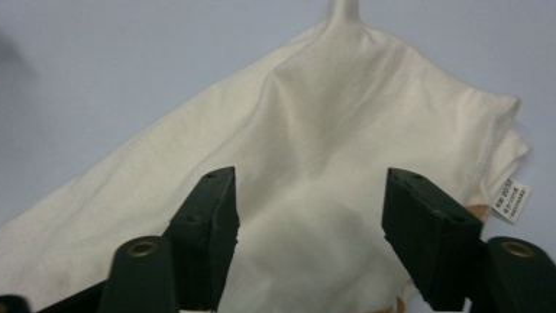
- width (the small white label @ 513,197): 0.01m
